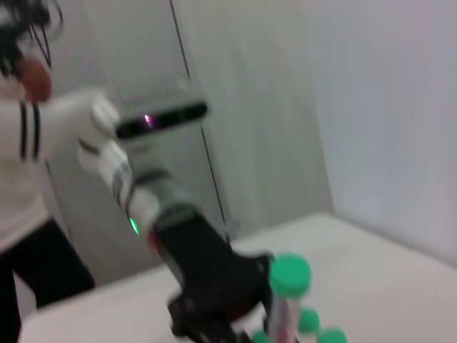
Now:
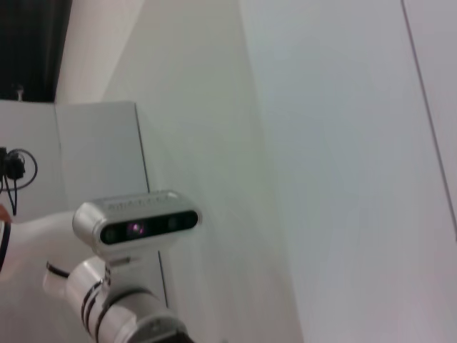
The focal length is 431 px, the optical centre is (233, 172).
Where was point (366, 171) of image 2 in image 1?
[405, 18]
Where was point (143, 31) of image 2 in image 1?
out of view
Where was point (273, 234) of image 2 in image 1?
[305, 79]
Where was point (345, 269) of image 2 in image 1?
[373, 121]
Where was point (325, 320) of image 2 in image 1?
[351, 166]
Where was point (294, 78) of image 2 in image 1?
out of view
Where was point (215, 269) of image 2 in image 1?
[248, 111]
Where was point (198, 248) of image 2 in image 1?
[231, 90]
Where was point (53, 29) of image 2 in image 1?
out of view
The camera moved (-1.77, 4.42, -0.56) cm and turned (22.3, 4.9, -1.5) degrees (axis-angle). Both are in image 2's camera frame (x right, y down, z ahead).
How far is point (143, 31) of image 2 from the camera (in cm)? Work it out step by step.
Same point in image 1: out of view, so can't triangulate
Depth by eye ≈ 178.1 cm
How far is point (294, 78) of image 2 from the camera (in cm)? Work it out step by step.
Same point in image 1: out of view, so can't triangulate
Depth by eye ≈ 80.2 cm
